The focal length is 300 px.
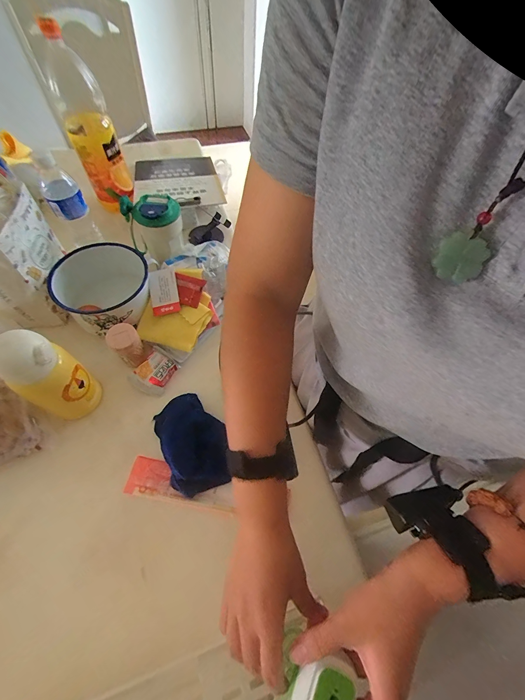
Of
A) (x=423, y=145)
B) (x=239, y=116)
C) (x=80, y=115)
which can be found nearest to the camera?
(x=423, y=145)

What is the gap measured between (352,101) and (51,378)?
0.485m

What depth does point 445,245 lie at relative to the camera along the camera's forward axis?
0.153 meters

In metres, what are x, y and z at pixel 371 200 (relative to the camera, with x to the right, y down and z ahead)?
(0.060, -0.082, 0.162)

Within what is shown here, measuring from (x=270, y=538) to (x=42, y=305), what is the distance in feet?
1.828

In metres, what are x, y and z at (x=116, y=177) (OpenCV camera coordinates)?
(-0.336, -0.396, 0.681)

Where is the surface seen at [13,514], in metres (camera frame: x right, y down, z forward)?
(-0.377, 0.249, 0.449)

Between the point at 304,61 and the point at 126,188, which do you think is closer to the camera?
the point at 304,61

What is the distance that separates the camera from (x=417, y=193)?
15.0 cm

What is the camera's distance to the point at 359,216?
0.170 m

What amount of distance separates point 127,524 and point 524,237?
1.837 ft

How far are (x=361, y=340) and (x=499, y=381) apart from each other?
83 mm

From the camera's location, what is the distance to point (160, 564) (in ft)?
1.394

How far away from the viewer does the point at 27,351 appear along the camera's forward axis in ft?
1.217

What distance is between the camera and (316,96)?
179 millimetres

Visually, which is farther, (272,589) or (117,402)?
(117,402)

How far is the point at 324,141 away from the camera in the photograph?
0.176 meters

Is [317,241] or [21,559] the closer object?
[317,241]

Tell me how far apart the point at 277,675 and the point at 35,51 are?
1.409 metres

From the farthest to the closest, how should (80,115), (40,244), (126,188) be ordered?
(126,188) → (80,115) → (40,244)

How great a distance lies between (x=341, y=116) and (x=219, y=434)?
434 mm

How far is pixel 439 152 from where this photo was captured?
0.467ft

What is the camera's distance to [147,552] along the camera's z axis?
1.426 ft
